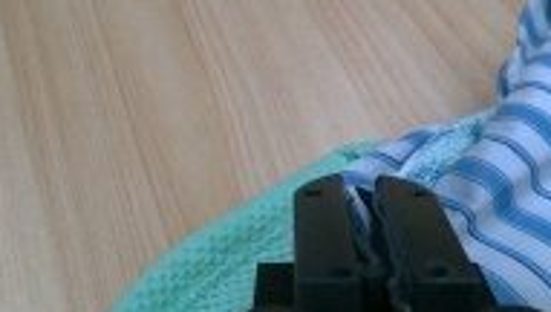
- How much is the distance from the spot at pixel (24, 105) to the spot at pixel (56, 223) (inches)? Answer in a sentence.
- The 3D distance between the spot at pixel (24, 105) and the spot at pixel (56, 223) comes to 1.6 inches.
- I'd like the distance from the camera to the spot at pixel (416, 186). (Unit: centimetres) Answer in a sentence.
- The camera is separated from the spot at pixel (416, 186) by 10.5 centimetres.
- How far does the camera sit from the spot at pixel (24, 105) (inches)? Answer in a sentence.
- The distance from the camera to the spot at pixel (24, 105) is 7.1 inches.
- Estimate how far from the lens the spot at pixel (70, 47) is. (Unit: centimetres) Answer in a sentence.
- Relative to the camera, the spot at pixel (70, 47) sits at a depth of 19.4 centimetres.
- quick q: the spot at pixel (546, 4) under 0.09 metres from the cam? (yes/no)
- No
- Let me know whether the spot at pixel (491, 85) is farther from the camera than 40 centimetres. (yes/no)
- No
